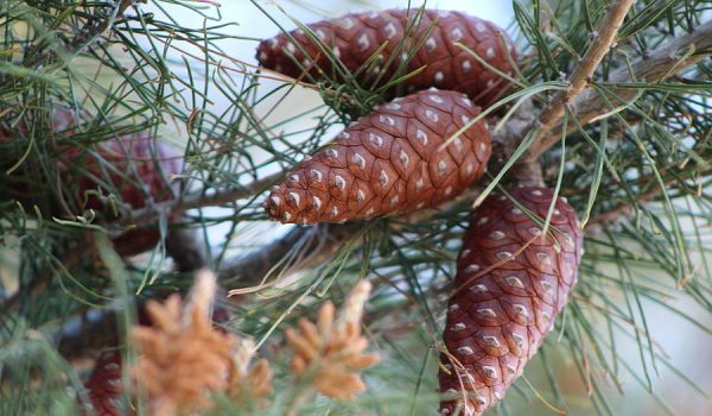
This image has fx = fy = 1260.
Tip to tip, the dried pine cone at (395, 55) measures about 0.09 m.
